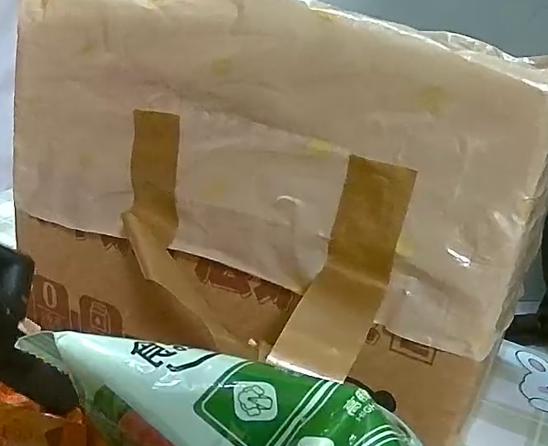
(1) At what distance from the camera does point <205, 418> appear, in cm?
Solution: 11.1 cm
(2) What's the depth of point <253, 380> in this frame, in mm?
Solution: 116 mm
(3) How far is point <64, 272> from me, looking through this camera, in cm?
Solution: 35.2 cm
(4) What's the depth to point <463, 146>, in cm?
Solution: 22.2 cm
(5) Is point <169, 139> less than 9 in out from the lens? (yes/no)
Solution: no
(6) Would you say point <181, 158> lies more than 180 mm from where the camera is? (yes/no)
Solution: yes
